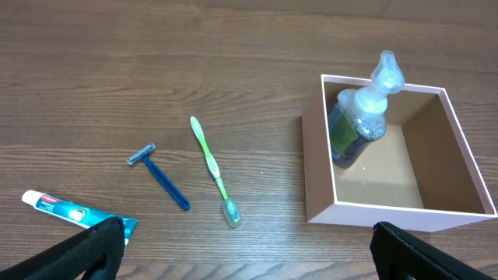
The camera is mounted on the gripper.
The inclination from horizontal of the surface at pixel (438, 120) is 89 degrees.
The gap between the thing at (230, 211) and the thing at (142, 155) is 4.2 centimeters.
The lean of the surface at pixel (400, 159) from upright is 90 degrees.
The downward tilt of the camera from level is 60 degrees.
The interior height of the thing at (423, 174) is 9.9 centimeters.
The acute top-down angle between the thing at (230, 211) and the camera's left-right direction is 65 degrees.
